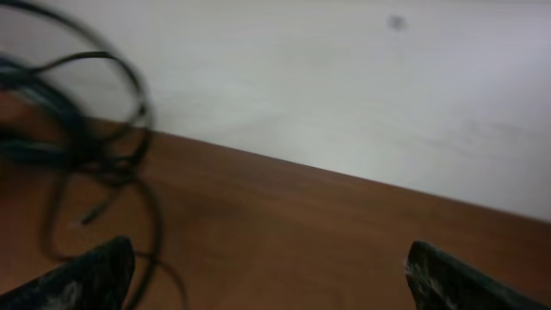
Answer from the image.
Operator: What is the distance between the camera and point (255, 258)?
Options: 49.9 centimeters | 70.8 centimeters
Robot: 49.9 centimeters
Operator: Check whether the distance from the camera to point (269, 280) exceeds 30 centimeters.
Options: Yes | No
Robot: Yes
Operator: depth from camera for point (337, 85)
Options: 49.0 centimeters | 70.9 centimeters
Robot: 49.0 centimeters
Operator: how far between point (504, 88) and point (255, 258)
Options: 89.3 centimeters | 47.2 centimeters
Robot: 47.2 centimeters
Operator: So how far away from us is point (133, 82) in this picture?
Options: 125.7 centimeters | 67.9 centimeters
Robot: 67.9 centimeters
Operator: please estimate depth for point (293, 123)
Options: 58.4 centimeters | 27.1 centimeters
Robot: 58.4 centimeters
